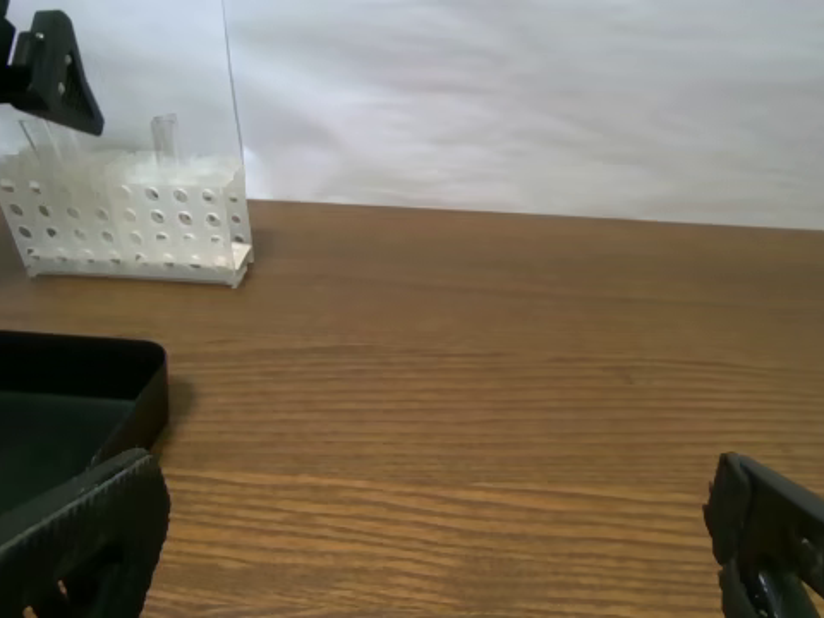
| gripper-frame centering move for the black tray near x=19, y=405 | left 0.258 m / down 0.137 m |
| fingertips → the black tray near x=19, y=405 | 0.351 m |
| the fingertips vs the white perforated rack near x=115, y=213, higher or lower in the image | lower |
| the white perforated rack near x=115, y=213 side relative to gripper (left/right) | left |
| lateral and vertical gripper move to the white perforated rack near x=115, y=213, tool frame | left 0.262 m / down 0.067 m |
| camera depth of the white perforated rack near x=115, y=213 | 0.446 m |
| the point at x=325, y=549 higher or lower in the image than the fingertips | lower |
